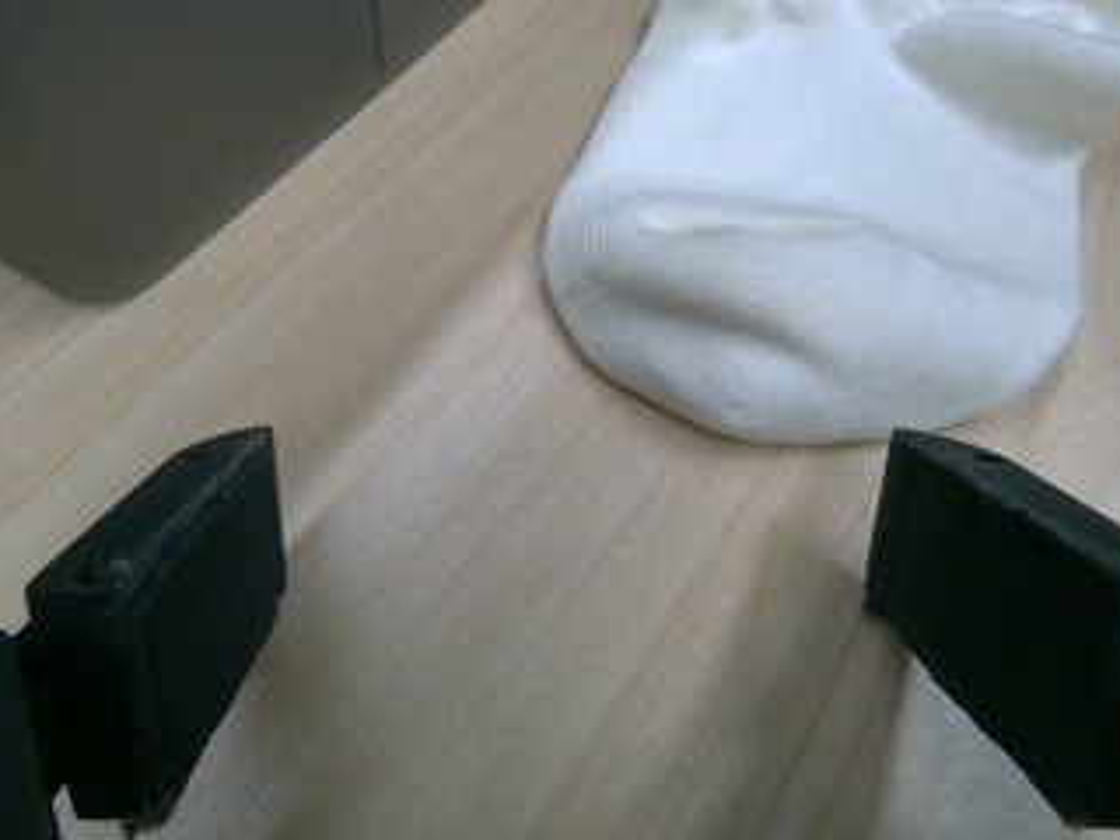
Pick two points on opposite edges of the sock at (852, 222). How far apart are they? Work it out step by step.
Actual span ≈ 9.6 cm
Opposite edges: (547, 222), (1079, 222)
Span in the image = 1079 - 547 = 532 px
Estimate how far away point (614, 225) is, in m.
0.118
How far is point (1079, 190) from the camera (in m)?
0.139
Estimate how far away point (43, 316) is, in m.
0.124
